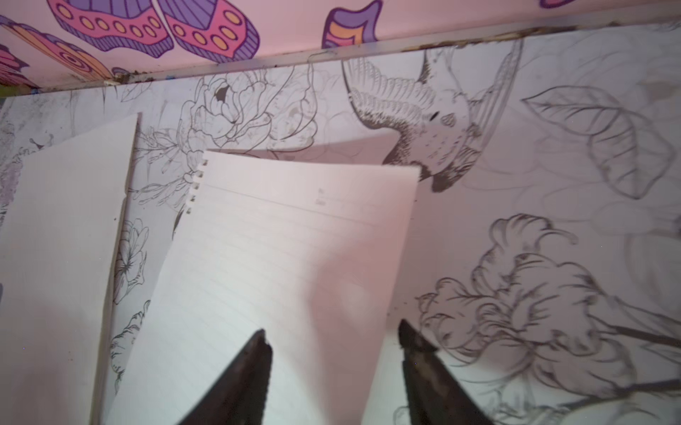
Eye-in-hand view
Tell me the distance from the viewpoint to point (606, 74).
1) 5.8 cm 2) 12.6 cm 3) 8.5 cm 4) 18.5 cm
2
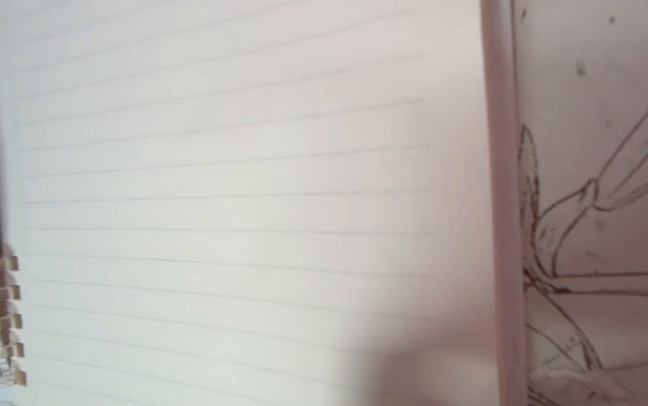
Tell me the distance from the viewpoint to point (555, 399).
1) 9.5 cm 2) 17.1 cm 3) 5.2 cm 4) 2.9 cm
1
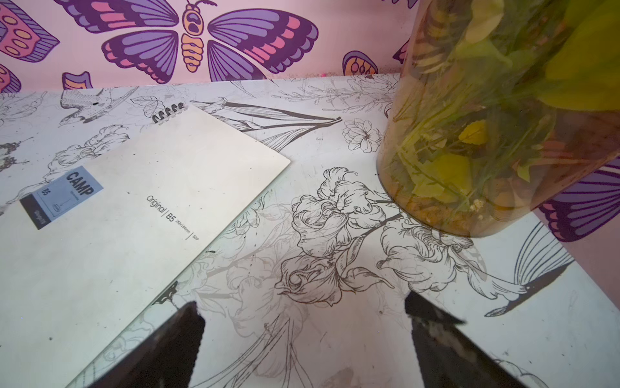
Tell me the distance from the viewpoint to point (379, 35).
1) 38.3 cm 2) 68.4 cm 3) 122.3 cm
1
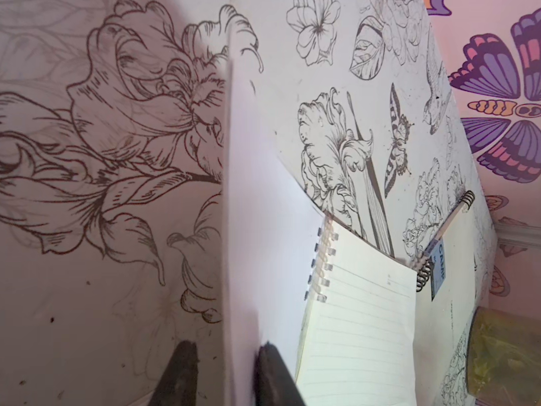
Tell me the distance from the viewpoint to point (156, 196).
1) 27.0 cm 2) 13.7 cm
2
